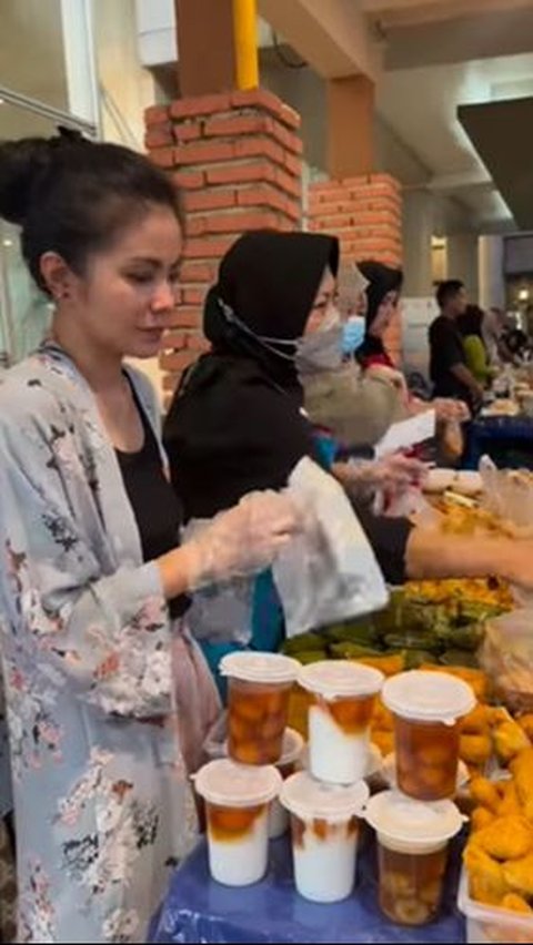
The plastic cup near 324,835 appears at a camera distance of 1.54 metres.
The true width of the yellow fried food near 484,876 is 0.06 metres.
The estimate for the length of the plastic cup near 324,835 is 0.13 metres.
